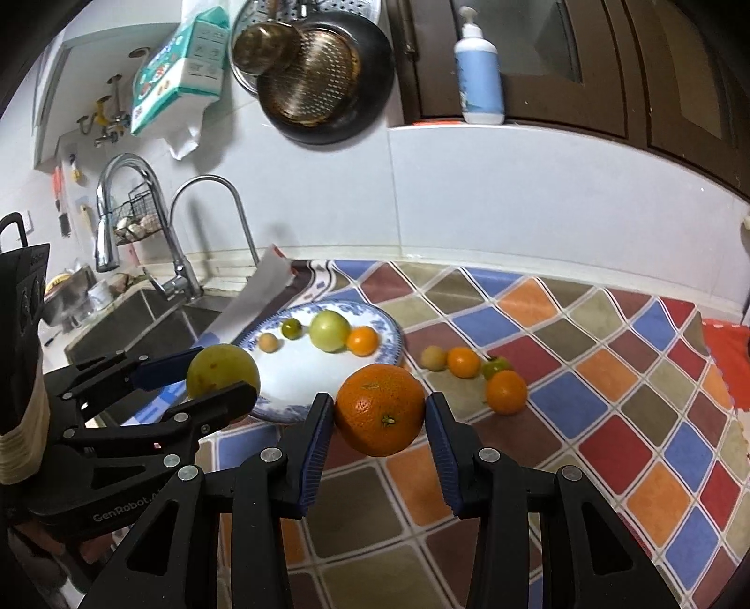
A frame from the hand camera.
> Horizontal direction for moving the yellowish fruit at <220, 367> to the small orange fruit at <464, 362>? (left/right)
Right.
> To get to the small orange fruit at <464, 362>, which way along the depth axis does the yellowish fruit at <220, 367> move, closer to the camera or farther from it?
Farther.
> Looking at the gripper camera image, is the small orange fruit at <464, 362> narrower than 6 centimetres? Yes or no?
Yes.
